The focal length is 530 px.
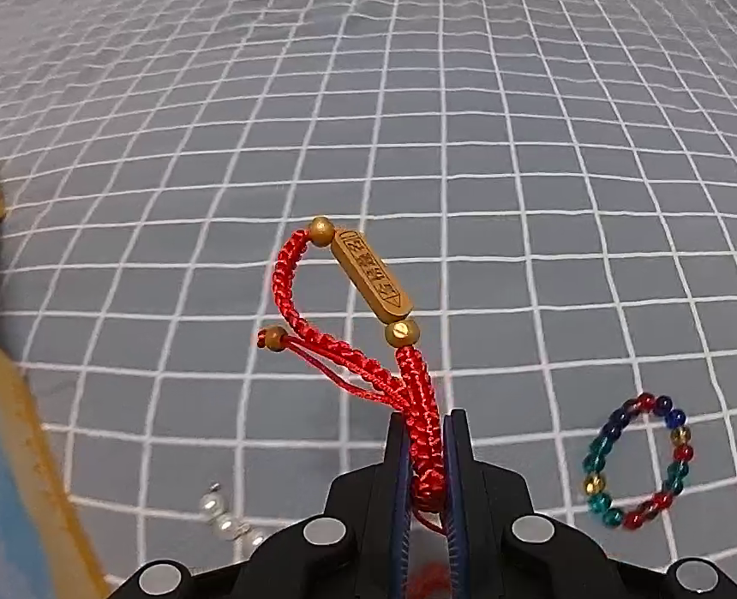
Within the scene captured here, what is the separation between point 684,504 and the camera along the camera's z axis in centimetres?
20.8

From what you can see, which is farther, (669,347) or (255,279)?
(255,279)

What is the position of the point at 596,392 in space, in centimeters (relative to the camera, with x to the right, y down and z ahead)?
(11.4, 4.7, 24.5)

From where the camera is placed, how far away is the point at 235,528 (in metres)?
0.220

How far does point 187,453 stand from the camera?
0.240 meters

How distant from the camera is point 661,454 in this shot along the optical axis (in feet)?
0.734

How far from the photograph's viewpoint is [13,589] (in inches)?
5.09

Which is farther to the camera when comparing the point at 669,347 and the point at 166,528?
the point at 669,347

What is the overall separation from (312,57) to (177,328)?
0.989 ft

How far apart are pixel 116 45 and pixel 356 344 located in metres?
0.503

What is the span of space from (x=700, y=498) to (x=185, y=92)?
495 mm

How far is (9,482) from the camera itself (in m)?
0.177

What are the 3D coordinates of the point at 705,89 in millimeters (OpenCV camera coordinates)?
(335, -217, 423)

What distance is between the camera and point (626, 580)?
0.064 m

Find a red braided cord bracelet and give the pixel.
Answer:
(344,310)

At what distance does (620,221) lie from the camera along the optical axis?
314 mm

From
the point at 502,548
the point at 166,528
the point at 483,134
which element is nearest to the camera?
the point at 502,548

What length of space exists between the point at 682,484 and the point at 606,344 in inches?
3.42
